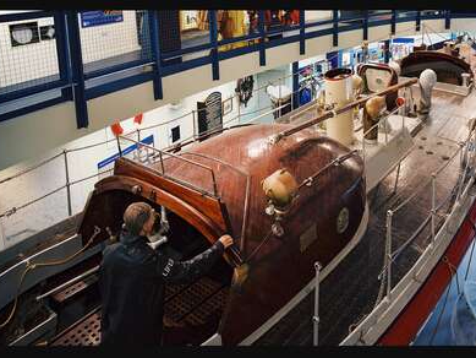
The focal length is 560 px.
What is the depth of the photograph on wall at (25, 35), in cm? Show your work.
Opposite edges: (9, 36), (38, 31)
Real size ≈ 29.7 cm
Size in the image = sqrt((38 - 9)^2 + (36 - 31)^2) = 29 px
Depth = focal length * real size / size in the image = 560 * 29.7 / 29 = 573.5 cm
